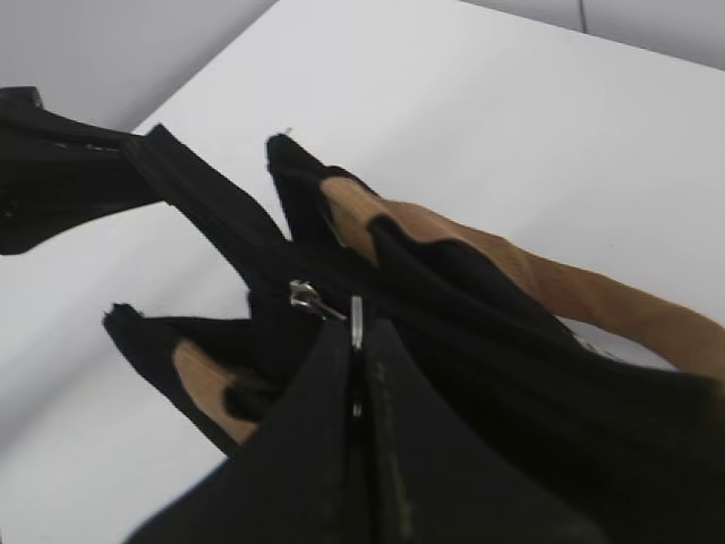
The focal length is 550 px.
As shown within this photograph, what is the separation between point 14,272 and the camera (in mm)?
578

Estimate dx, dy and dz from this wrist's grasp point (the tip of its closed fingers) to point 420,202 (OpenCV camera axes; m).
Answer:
(0.039, -0.059, 0.258)

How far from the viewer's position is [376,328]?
11.4 centimetres

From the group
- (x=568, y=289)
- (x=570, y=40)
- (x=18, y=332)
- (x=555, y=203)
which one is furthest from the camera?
(x=18, y=332)

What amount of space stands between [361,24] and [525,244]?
0.290m

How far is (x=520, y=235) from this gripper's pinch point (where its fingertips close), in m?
0.234

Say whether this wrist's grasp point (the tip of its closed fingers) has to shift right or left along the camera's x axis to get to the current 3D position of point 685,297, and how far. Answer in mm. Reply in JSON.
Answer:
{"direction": "right", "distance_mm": 158}

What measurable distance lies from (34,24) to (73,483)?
0.406 m

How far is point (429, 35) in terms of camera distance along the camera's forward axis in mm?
461

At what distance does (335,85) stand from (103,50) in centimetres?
25.6

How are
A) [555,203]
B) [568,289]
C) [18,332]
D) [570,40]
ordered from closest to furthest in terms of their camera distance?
[568,289]
[555,203]
[570,40]
[18,332]

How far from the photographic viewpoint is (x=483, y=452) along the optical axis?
73 mm

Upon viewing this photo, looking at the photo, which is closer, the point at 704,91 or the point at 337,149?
the point at 704,91

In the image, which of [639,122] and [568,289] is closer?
[568,289]

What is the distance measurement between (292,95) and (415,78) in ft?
0.405

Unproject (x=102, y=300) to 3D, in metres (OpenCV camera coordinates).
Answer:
(-0.228, 0.043, 0.486)

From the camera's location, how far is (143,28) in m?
0.572

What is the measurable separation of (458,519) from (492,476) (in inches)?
0.43

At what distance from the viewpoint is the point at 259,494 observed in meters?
0.063

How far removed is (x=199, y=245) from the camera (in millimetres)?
464

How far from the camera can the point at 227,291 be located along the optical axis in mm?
423

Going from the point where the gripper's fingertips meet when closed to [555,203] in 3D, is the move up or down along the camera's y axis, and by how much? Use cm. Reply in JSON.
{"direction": "up", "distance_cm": 5.4}

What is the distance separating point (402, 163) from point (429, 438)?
34.0cm

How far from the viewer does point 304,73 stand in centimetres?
51.6

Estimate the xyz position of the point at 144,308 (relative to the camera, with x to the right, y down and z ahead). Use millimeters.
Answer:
(-181, 47, 457)

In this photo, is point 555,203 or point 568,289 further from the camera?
point 555,203

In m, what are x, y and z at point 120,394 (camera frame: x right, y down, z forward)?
(-0.184, 0.108, 0.421)
